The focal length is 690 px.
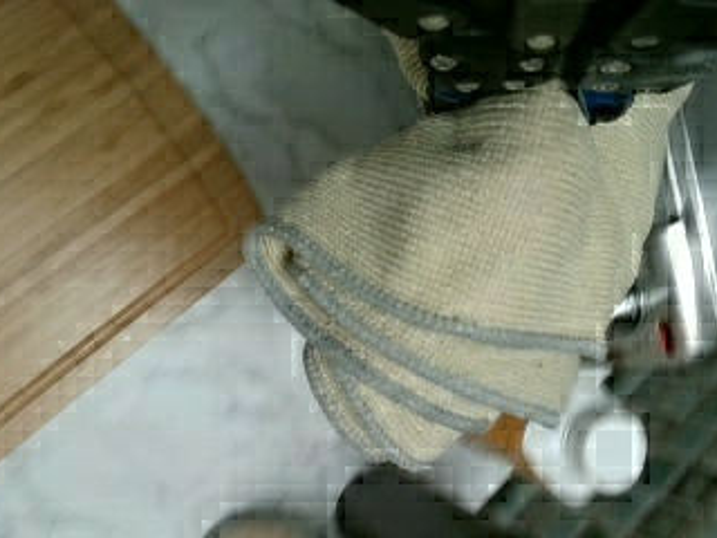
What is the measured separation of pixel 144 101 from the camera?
0.438 m

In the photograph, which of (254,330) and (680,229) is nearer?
(680,229)

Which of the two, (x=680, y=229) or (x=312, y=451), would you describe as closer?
(x=680, y=229)

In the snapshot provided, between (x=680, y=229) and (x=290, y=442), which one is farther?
(x=290, y=442)

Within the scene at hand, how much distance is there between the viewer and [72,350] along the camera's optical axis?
0.430 m

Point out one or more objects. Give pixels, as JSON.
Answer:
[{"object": "towel", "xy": [480, 258]}]

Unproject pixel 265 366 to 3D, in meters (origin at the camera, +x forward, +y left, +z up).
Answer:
(0.481, 0.064, -0.067)

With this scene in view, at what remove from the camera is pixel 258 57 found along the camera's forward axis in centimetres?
47.3

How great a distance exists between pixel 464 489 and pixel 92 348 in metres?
0.291

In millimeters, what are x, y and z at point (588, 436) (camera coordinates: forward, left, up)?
(351, -117, -85)

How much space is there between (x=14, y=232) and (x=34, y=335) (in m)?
0.062

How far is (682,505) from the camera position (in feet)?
1.386

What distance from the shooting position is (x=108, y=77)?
1.413 ft

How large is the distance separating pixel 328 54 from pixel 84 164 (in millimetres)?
180

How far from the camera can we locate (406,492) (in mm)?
445

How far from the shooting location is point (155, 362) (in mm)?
459

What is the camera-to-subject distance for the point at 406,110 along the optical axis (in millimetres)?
509

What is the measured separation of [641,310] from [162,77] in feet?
1.042
